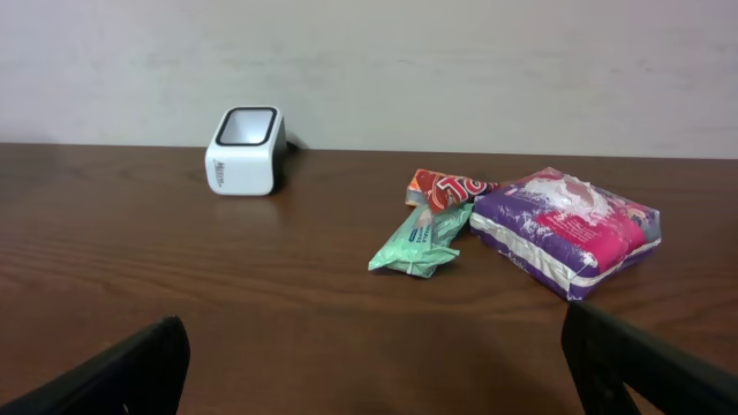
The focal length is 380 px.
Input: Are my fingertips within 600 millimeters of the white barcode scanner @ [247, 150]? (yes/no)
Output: yes
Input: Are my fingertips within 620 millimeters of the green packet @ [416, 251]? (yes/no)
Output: yes
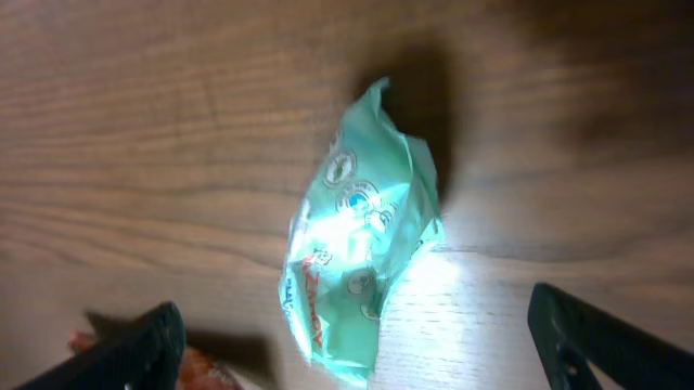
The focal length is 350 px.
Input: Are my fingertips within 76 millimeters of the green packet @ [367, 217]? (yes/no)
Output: yes
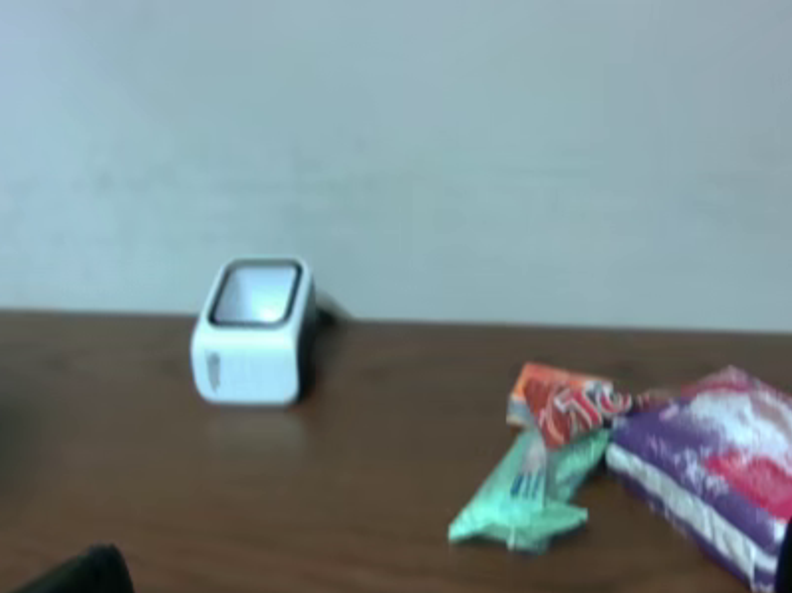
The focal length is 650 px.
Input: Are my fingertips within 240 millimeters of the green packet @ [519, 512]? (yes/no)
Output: no
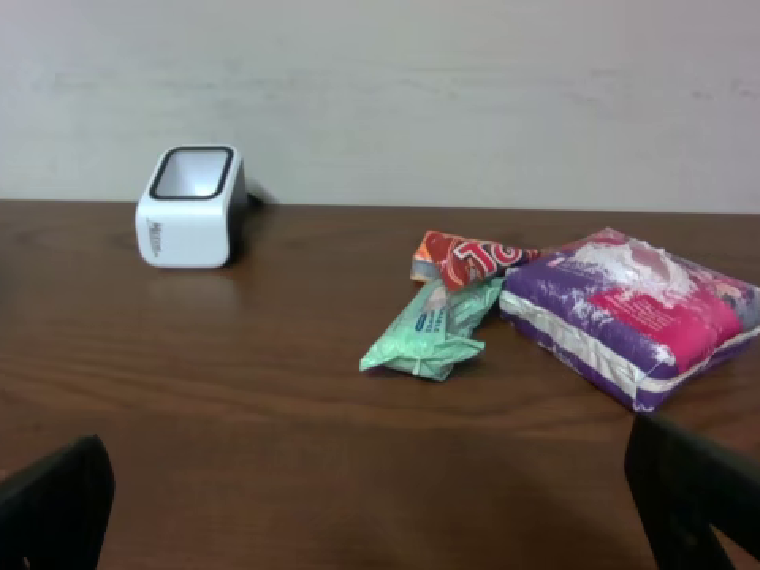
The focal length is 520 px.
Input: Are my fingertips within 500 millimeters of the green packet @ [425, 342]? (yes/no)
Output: yes
